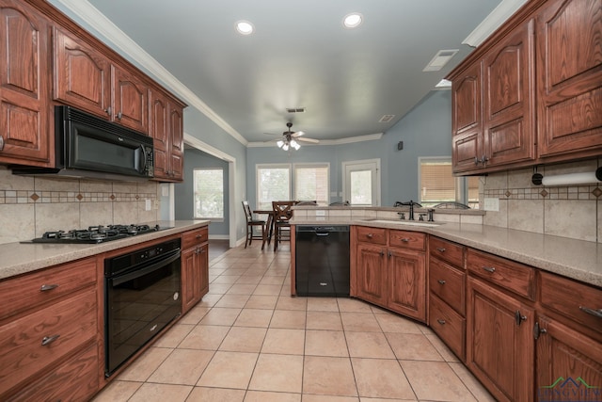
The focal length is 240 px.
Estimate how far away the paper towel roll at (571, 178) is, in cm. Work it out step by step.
Endpoints: (541, 181), (596, 177)
Actual size ~ 31.0 cm
Size in the image = sqrt((596 - 541)**2 + (181 - 177)**2) = 55 px
Distance = focal length * actual size / size in the image = 240 * 31.0 / 55 = 135.3 cm
